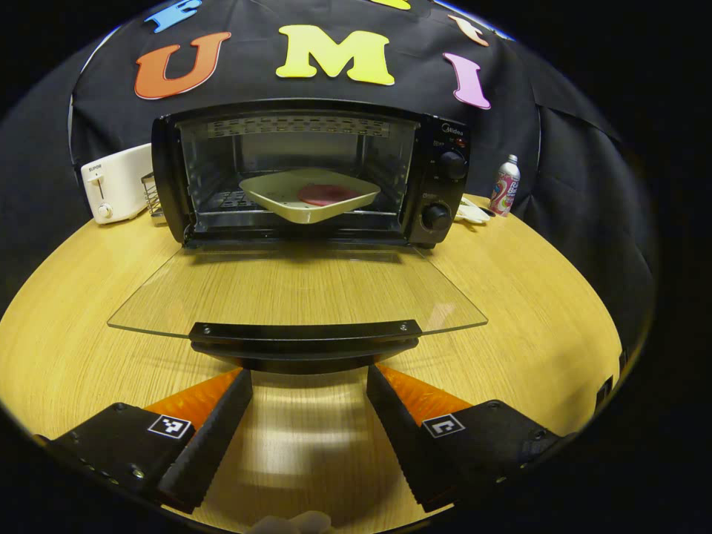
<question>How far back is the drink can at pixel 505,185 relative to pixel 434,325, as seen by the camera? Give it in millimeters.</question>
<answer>About 258 millimetres.</answer>
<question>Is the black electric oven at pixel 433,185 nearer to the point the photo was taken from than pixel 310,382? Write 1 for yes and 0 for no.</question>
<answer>0</answer>
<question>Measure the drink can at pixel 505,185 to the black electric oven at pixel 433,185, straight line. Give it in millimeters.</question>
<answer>About 384 millimetres.</answer>
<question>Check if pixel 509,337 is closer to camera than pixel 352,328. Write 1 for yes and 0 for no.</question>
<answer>0</answer>
